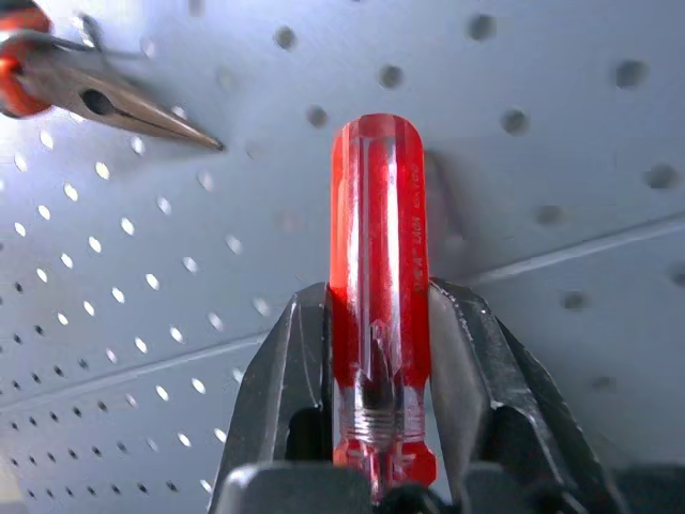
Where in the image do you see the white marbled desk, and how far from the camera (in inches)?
not in this picture
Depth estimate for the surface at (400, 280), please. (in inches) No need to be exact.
4 inches
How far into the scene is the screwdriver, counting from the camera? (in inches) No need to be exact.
4 inches
